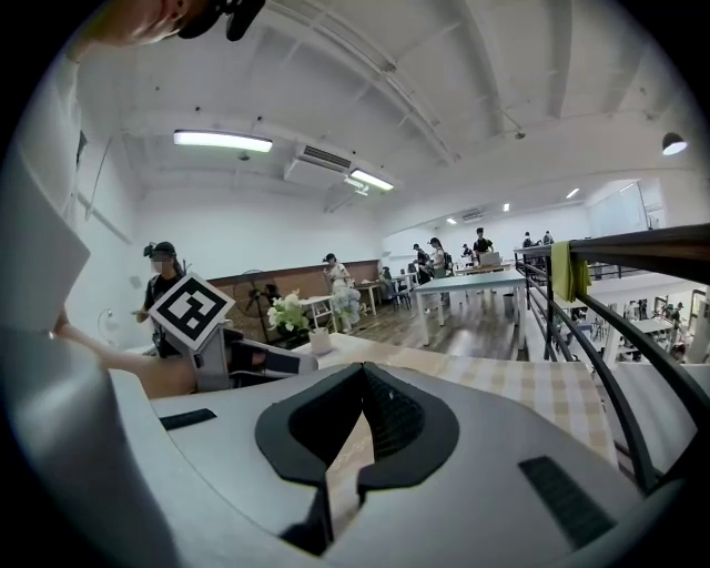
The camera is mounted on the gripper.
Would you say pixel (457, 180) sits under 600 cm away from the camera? Yep
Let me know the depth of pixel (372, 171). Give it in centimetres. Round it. 306
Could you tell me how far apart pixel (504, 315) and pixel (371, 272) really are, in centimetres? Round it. 342
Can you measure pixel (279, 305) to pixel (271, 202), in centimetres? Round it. 321
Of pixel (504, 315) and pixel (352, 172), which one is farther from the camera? pixel (352, 172)
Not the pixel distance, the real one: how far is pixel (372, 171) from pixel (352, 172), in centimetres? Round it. 75
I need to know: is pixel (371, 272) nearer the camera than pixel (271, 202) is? Nope
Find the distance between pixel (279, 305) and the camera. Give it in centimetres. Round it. 67
